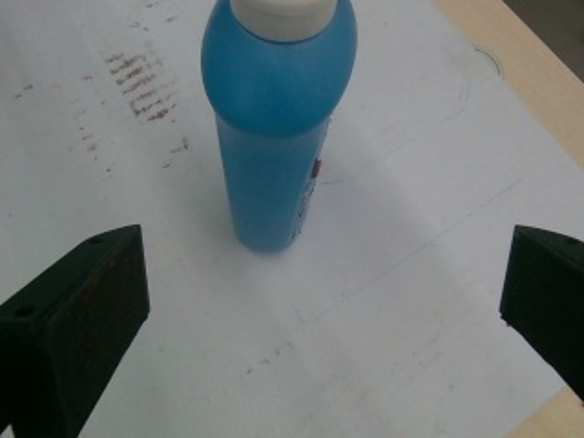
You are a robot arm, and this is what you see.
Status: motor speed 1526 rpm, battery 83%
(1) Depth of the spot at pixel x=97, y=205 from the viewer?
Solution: 28 cm
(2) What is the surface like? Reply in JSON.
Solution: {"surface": "flat white sheet or board", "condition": "marked with brown smudges and faint lines"}
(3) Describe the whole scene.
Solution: A blue bottle with a whitish cap stands upright on a flat white surface with brown smudges and faint pen lines. Two dark gripper fingers reach in from the left and right edges. Light wood-coloured material shows along the right side.
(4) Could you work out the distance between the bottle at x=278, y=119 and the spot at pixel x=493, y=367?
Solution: 23 cm
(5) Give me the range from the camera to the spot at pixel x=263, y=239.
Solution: 24 cm
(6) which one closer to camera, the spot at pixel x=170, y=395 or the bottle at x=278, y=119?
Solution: the bottle at x=278, y=119
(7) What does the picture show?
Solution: A blue bottle with a whitish cap stands on a marked white surface between two dark gripper fingers.
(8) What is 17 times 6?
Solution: 17 times 6 is 102.
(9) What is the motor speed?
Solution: 1526 rpm
